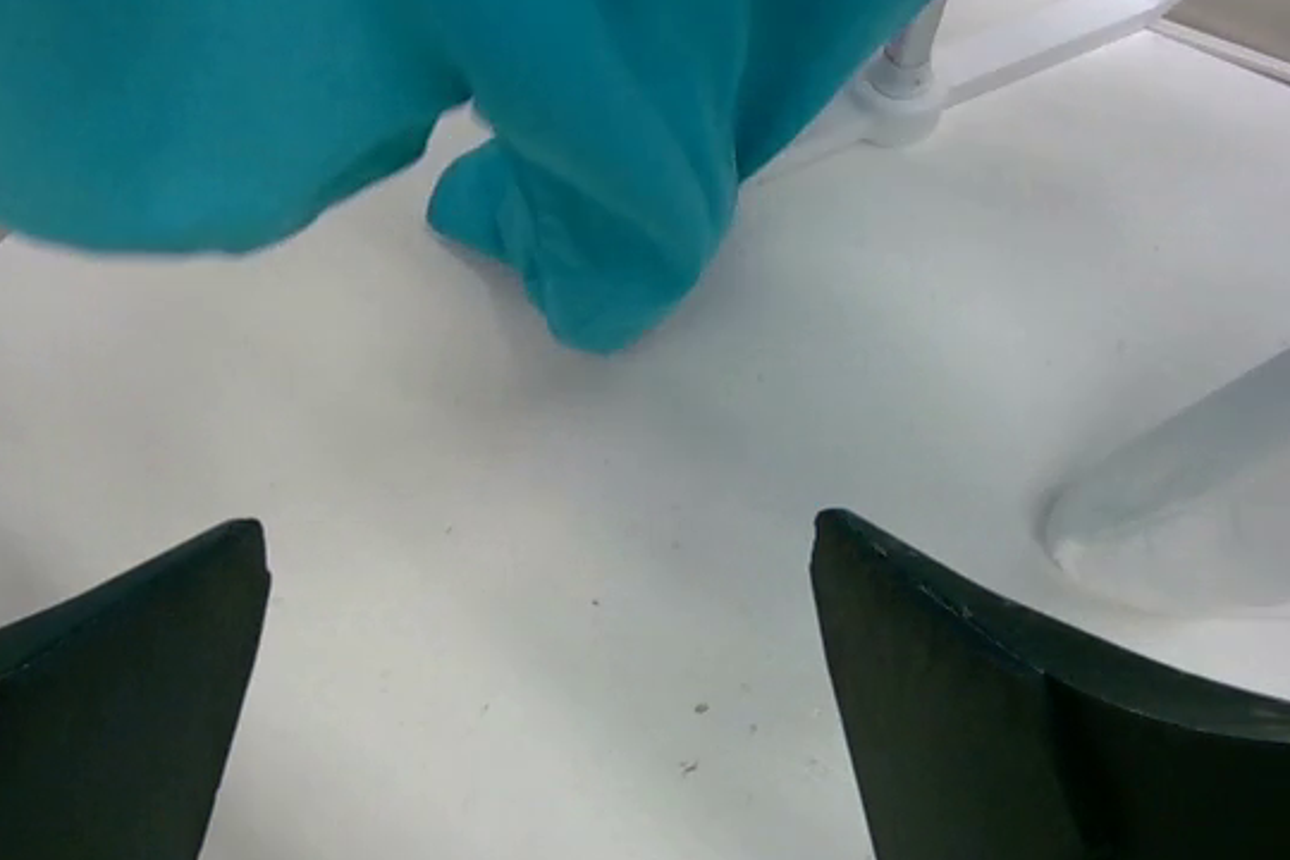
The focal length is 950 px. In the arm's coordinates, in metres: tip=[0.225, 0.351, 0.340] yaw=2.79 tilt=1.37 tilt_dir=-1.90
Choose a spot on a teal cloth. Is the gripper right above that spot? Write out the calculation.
Teal cloth: pixel (180, 37)
Spot straight below the gripper: (648, 786)
Error right in the picture ≈ -0.073 m
Error up in the picture ≈ 0.107 m
Picture right, in the arm's axes = (cos(yaw), sin(yaw)) = (cos(2.79), sin(2.79)) = (-0.939, 0.344)
Picture up, in the arm's axes = (-sin(yaw), cos(yaw)) = (-0.344, -0.939)
Move = error right × picture right + error up × picture up = -0.073 × (-0.939, 0.344) + 0.107 × (-0.344, -0.939) = (0.032, -0.126) m
New position = tip + move = (0.225, 0.351) + (0.032, -0.126) = (0.257, 0.225) m
Length of the move = √(0.032² + (-0.126)²) = 0.130 m
Lined up (within 0.02 m)? 0.130 ≥ 0.02, so no
